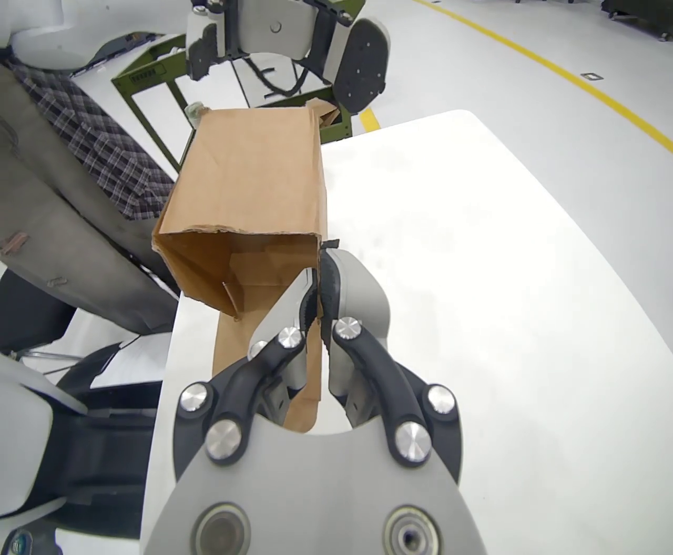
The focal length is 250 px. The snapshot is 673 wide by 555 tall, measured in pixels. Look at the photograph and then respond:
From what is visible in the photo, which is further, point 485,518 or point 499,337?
point 499,337

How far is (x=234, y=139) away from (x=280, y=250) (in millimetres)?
77

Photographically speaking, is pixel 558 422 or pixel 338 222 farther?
pixel 338 222

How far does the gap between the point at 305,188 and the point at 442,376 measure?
9.92 inches

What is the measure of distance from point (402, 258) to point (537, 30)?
9.019 ft

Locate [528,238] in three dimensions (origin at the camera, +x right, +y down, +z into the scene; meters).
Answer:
(0.268, -0.039, 0.321)

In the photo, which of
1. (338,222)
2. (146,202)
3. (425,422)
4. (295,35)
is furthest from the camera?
(146,202)

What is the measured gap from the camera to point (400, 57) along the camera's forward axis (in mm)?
1879

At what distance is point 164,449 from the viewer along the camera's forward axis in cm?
29.2

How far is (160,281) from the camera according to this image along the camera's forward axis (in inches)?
31.56

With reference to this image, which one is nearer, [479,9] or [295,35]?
[295,35]

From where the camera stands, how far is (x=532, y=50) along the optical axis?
1.56 m

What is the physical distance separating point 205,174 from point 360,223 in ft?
0.98

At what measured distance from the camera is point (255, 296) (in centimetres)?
19.0

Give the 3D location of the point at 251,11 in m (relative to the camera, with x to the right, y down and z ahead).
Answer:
(-0.053, -0.180, 0.163)

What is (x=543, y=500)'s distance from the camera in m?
0.19

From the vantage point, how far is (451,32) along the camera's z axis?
1952 millimetres

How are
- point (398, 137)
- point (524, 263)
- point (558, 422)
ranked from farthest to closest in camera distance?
point (398, 137) → point (524, 263) → point (558, 422)

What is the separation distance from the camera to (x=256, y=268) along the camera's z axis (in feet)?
0.61

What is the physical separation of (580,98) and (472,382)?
188.3cm

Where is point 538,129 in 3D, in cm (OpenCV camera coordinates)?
(104.5, -69.2, 115.3)

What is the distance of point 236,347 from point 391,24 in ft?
10.81

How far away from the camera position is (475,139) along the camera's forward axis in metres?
0.43
